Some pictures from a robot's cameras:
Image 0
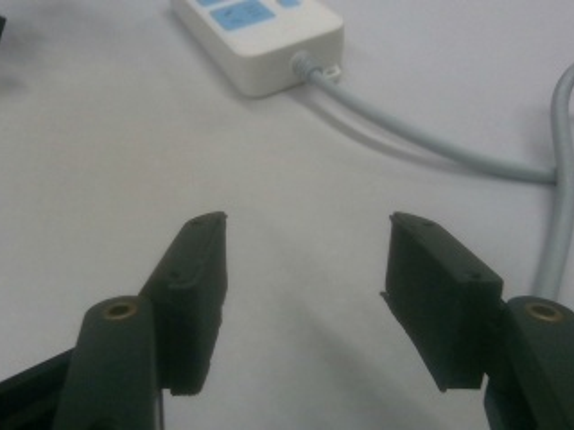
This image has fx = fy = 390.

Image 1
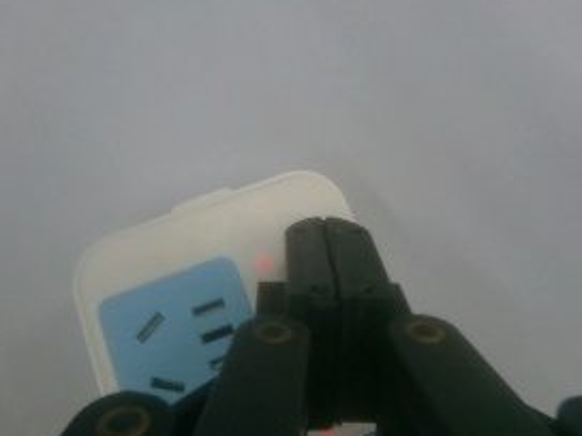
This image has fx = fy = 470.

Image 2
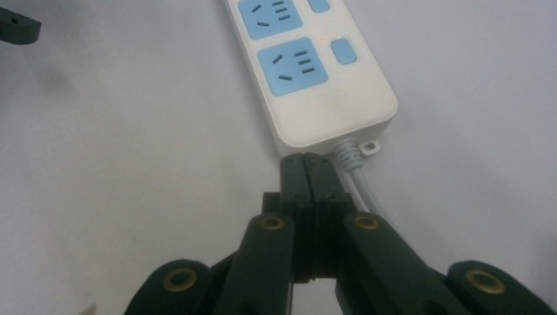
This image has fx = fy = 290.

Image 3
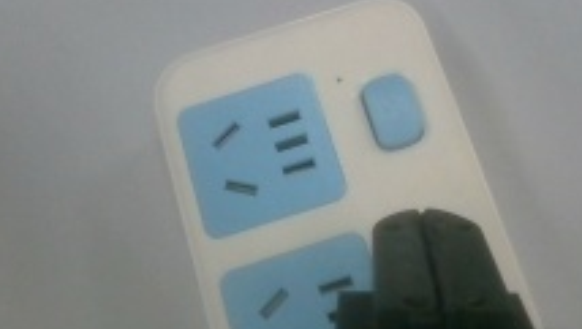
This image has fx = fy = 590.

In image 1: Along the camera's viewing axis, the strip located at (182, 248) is 0.11 meters out.
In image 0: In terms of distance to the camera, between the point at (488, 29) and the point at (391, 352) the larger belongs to the point at (488, 29).
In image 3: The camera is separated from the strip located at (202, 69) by 0.15 meters.
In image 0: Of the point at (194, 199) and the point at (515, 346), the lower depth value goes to the point at (515, 346).
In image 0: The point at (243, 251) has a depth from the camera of 0.17 meters.
